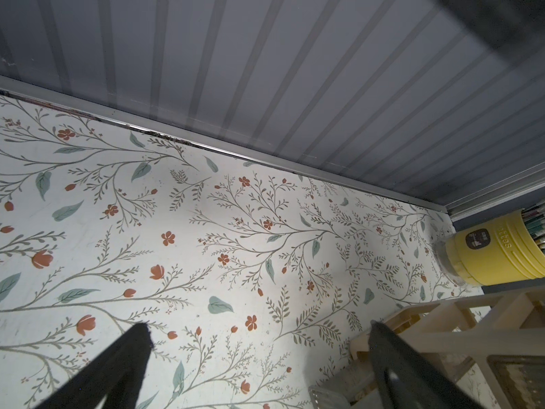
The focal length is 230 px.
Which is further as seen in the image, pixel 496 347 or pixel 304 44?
pixel 304 44

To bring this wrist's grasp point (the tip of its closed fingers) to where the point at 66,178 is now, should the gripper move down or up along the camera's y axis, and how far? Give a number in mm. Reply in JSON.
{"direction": "up", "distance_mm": 78}

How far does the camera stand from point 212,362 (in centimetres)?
24.3

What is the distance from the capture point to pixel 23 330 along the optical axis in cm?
18.4

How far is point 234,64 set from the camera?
299 mm

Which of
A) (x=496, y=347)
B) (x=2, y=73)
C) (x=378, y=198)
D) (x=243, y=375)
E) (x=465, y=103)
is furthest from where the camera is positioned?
(x=378, y=198)

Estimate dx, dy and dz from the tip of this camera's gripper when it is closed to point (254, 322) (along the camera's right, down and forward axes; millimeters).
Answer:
(-16, 87, 188)

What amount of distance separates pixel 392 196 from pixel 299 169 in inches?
10.56

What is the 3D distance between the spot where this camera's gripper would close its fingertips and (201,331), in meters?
0.19

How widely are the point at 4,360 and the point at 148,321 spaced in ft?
0.35

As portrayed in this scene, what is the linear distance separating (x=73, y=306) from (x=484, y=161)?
75.2cm

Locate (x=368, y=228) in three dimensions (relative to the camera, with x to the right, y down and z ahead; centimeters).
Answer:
(18.8, 4.5, 46.6)

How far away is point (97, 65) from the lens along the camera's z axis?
28.2 centimetres

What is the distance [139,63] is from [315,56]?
22.7cm

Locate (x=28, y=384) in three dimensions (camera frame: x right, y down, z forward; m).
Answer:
(-0.198, 0.137, 0.173)

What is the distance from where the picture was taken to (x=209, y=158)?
1.156 feet

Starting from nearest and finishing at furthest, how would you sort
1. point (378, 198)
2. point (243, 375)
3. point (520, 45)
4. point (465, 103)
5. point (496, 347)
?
point (496, 347) < point (243, 375) < point (520, 45) < point (465, 103) < point (378, 198)

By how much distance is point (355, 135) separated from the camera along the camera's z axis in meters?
0.43

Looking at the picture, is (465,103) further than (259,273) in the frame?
Yes

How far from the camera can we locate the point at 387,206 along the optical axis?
1.741 feet

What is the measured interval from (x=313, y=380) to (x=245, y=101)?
0.37 meters

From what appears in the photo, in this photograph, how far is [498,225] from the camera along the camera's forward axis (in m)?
0.45

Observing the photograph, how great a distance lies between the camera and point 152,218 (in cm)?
27.4

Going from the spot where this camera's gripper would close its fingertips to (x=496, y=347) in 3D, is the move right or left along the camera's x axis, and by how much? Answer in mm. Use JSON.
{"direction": "right", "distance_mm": 188}

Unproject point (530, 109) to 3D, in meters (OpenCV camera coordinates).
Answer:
(0.433, -0.149, 0.413)

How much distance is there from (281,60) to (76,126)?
10.77 inches

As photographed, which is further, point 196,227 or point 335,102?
point 335,102
